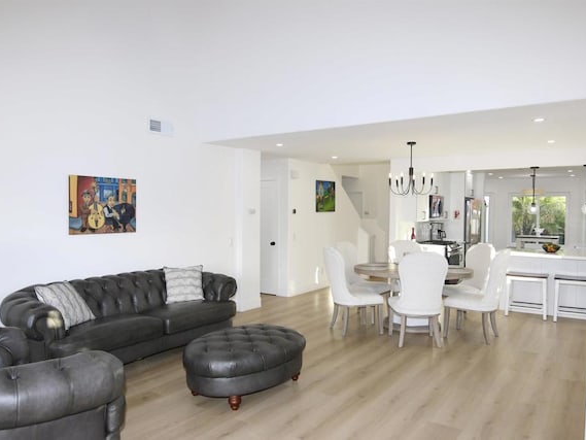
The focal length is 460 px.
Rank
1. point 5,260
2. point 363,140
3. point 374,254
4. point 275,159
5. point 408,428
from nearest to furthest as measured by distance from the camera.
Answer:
point 408,428 < point 5,260 < point 363,140 < point 275,159 < point 374,254

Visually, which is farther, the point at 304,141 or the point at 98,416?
the point at 304,141

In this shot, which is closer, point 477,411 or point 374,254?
point 477,411

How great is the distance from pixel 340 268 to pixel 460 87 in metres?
2.49

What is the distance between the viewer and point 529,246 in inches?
384

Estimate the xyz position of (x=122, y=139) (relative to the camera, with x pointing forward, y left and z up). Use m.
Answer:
(5.51, 2.06, 0.97)

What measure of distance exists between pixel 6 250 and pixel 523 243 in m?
9.58

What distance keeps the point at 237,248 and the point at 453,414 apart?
431 centimetres

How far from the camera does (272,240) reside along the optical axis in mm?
8312

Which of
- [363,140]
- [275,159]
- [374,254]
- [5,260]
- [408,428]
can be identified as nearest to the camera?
[408,428]

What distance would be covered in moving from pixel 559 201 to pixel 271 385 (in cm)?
981

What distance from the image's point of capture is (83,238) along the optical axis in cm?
512

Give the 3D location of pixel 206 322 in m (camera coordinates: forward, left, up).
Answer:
(5.08, 0.96, -1.13)

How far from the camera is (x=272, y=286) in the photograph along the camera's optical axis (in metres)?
8.39

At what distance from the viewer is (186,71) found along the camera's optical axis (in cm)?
621

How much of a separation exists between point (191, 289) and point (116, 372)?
2.83m

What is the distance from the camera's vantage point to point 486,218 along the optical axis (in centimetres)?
1168

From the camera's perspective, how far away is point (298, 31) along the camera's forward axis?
5375 mm

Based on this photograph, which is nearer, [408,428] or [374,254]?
[408,428]

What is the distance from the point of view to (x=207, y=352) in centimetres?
361

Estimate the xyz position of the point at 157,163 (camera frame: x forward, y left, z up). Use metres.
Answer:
(5.94, 1.76, 0.74)

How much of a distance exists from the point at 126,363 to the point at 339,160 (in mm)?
5331

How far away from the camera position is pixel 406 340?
548 centimetres
